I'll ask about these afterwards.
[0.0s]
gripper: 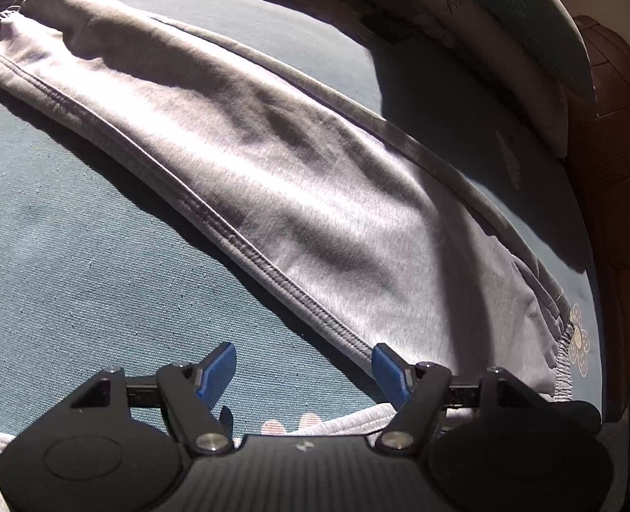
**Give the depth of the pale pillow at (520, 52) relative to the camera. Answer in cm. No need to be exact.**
about 49 cm

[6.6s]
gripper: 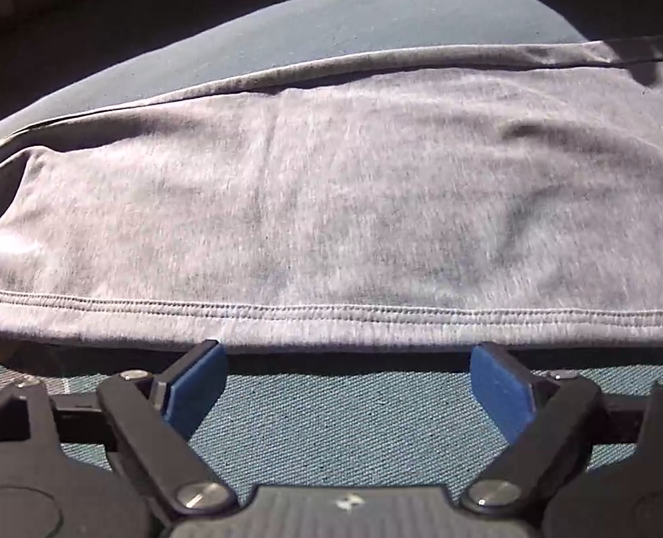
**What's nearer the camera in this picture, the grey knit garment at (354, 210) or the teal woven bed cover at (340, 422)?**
the teal woven bed cover

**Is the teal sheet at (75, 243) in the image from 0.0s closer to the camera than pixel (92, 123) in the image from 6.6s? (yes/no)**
yes

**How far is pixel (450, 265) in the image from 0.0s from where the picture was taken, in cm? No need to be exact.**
about 29 cm

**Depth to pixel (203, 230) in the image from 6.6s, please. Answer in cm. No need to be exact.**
about 24 cm

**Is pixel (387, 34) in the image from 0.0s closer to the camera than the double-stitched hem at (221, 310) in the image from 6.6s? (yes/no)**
no

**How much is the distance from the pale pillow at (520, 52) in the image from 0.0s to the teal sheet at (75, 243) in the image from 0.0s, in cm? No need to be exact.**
about 84 cm

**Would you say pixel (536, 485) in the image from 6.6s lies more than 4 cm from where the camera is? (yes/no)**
yes

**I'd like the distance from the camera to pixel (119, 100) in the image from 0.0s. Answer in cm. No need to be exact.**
about 18 cm

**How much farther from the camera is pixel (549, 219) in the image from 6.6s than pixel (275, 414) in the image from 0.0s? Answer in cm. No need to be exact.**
4 cm

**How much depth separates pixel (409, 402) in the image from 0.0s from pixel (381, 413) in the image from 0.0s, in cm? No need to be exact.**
about 12 cm

